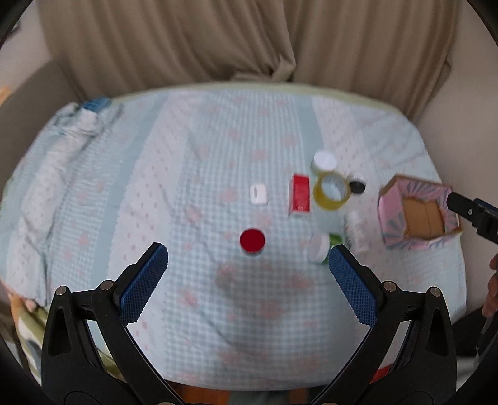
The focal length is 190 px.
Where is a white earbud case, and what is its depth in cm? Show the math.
Position in the image: (259, 194)
Edge pixels: (257, 183), (259, 205)
Size in the image = √((259 - 257)² + (205 - 183)²) = 22 px
Actual size ≈ 5.9 cm
Distance = focal length · actual size / size in the image = 190 · 5.9 / 22 = 51.0 cm
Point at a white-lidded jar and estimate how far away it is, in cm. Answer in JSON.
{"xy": [324, 161], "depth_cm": 50.8}
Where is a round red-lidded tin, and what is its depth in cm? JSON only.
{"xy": [252, 240], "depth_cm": 40.6}
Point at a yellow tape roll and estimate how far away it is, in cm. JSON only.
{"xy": [330, 192], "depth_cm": 50.0}
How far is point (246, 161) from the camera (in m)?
0.547
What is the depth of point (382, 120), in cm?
67.4
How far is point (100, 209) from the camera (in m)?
0.462
